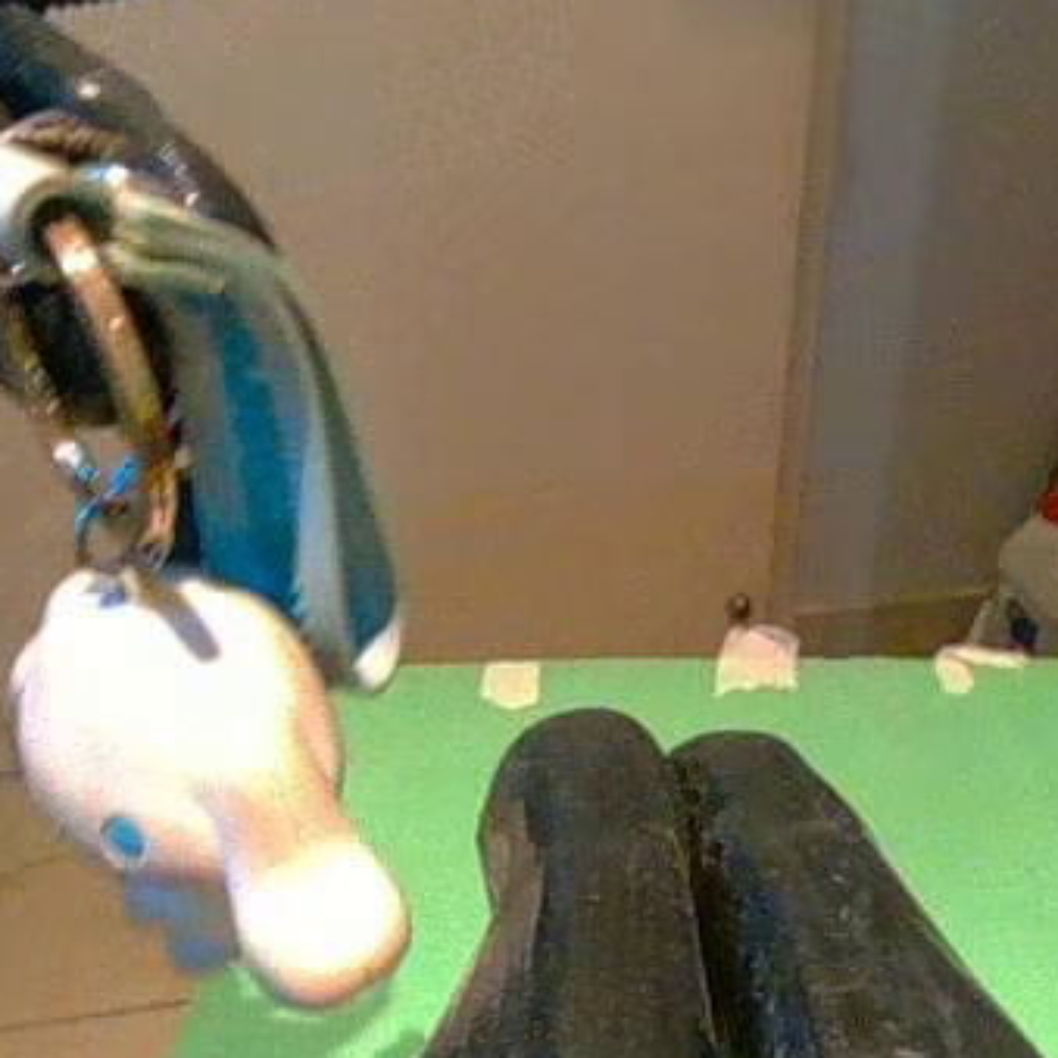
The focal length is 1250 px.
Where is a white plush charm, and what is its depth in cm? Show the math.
Position in the image: (204, 788)
Opposite edges: (114, 574), (272, 992)
Size in the image = √((272 - 114)² + (992 - 574)²) = 447 px
Physical size ≈ 4.2 cm
Distance = focal length · physical size / size in the image = 1250 · 4.2 / 447 = 11.7 cm
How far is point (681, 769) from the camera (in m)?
0.096
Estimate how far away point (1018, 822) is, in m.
0.606
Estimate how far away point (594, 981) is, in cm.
6.5
